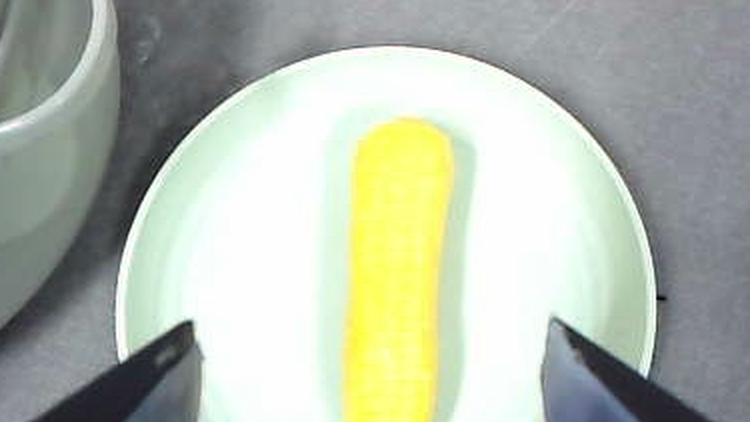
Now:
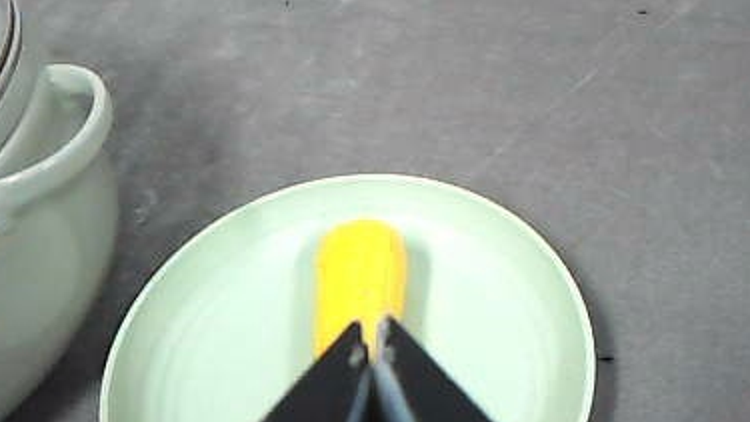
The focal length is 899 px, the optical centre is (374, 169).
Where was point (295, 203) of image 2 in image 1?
[327, 73]
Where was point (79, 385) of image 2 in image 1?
[90, 266]
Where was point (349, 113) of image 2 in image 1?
out of view
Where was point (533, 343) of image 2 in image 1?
[584, 276]
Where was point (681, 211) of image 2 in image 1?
out of view
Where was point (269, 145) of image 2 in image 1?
out of view
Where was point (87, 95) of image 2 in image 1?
out of view
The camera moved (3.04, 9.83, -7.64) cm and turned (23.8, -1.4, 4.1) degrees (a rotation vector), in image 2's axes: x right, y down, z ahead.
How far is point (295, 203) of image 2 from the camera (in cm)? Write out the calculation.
Match in image 1: (327, 73)
Lens distortion: small
With the camera's turn undone = (327, 73) rotated by (-23.8, 1.4, -4.1) degrees = (355, 459)
Parallax in y = 459 - 203 = 256 px
Pixels from centre = 459 - 169 = 290 px
Depth = (focal length × move down - pixels from centre × move ahead) / parallax = (899 × 9.83 - 290 × (-7.64)) / 256 = (8837.17 - (-2215.6)) / 256 = 11052.77 / 256 = 43.2 cm
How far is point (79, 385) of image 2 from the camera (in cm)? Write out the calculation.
Match in image 1: (90, 266)
Lens distortion: small
With the camera's turn undone = (90, 266) rotated by (-23.8, 1.4, -4.1) degrees = (97, 708)
Parallax in y = 708 - 385 = 323 px
Pixels from centre = 708 - 169 = 539 px
Depth = (focal length × move down - pixels from centre × move ahead) / parallax = (899 × 9.83 - 539 × (-7.64)) / 323 = (8837.17 - (-4117.96)) / 323 = 12955.13 / 323 = 40.1 cm
